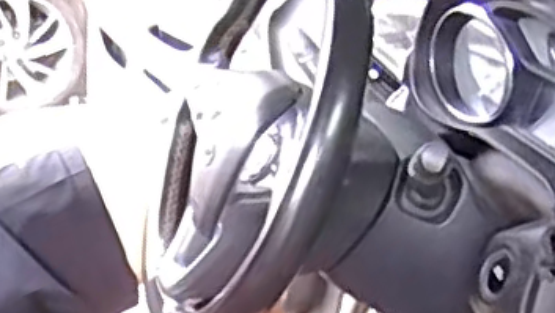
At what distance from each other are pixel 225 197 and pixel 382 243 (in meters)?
0.14

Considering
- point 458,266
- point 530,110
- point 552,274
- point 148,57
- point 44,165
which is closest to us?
point 552,274

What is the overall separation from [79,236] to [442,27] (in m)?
0.45

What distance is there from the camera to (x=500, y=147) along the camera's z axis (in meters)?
0.86

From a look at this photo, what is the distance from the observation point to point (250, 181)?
0.65 metres

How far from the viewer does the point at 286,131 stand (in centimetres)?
66.0

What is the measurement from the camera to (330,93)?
59.8cm

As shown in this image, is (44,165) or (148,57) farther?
(148,57)

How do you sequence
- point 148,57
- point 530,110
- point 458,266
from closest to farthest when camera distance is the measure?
point 458,266 → point 530,110 → point 148,57

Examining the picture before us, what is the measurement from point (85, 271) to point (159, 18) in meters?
0.89

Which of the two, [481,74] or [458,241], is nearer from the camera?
[458,241]

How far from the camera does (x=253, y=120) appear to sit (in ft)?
2.31

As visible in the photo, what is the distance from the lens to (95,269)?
951 mm

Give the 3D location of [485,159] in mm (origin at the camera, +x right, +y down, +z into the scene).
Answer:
(208, 3, 887)

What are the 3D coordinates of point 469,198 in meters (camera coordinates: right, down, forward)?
(0.158, 0.035, 0.732)

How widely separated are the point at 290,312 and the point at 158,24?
2.084 ft

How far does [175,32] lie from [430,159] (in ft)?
3.90

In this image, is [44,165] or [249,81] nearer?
[249,81]

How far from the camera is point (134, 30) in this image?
1.80 metres

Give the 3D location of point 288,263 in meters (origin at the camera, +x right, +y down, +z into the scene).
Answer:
(0.008, 0.075, 0.622)

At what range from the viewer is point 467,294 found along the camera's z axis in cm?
73.2

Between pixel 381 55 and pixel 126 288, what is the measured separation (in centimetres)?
39.0

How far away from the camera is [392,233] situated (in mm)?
732
